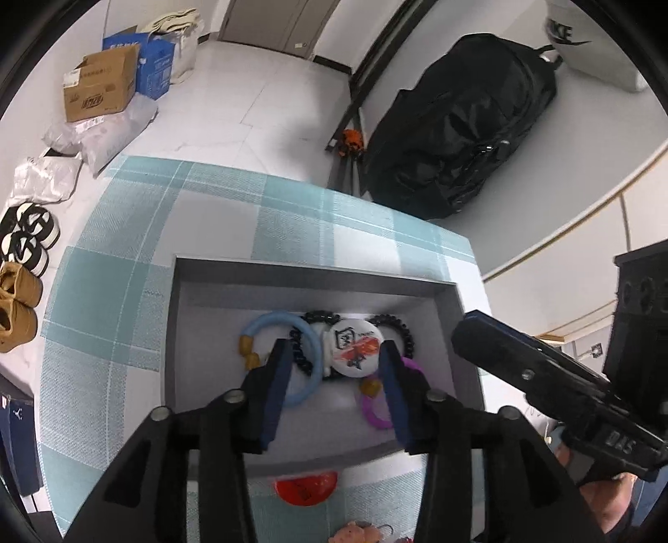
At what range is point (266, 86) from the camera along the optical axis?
3.565ft

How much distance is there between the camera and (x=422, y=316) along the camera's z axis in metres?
0.201

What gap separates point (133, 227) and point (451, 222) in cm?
52.9

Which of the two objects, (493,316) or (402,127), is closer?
(402,127)

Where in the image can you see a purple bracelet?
[370,413]

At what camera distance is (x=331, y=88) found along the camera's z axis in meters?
1.385

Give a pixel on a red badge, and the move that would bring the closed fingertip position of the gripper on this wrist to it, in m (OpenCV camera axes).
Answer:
[307,489], offset (-0.016, 0.093, -0.008)

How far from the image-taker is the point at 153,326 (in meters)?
0.133

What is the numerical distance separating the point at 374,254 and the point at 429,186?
243mm

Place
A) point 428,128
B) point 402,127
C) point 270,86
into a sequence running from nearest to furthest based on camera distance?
point 428,128, point 402,127, point 270,86

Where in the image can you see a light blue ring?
(309, 368)

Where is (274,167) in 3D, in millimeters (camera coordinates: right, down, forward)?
(-211, -416, 832)

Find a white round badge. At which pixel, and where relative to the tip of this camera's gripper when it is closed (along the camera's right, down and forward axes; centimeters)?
(355, 347), offset (1.5, 0.8, 4.0)

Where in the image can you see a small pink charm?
[355,533]

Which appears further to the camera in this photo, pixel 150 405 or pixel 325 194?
pixel 325 194

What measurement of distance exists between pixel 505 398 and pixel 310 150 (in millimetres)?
1045

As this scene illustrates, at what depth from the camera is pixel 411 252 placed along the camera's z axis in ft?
0.870

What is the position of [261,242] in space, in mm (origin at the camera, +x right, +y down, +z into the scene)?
(-57, -33, 195)

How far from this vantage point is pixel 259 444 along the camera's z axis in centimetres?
6.2

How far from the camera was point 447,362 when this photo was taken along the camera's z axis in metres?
0.171

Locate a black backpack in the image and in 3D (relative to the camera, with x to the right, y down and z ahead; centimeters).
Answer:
[459, 125], at (18.9, -23.8, 29.7)

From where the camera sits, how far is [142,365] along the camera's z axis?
12.0 centimetres

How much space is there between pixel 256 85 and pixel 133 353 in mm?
1510
